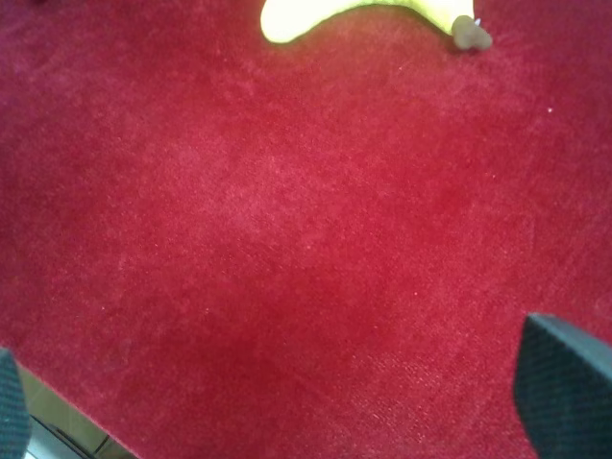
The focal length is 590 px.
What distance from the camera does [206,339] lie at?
1.229ft

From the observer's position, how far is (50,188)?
0.445m

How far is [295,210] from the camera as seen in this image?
0.414m

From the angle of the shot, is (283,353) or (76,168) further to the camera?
(76,168)

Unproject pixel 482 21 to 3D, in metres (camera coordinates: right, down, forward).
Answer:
(0.143, -0.168, 0.484)

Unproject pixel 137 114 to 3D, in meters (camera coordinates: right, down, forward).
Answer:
(-0.133, -0.091, 0.472)

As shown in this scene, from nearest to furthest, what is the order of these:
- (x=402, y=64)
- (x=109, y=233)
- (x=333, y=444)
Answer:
(x=333, y=444) → (x=109, y=233) → (x=402, y=64)

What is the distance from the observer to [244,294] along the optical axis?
38.7 centimetres

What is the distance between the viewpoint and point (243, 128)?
1.493 ft

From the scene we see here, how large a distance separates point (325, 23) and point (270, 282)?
0.239 m

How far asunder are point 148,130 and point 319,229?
0.164 metres

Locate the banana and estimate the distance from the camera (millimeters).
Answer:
(314, 14), 489 millimeters

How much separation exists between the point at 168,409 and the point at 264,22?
0.310m

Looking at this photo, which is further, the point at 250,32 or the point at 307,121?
the point at 250,32

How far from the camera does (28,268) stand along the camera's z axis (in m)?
0.414

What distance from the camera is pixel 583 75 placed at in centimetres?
44.6

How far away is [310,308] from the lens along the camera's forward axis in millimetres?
377

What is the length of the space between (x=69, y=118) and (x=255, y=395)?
0.274 meters
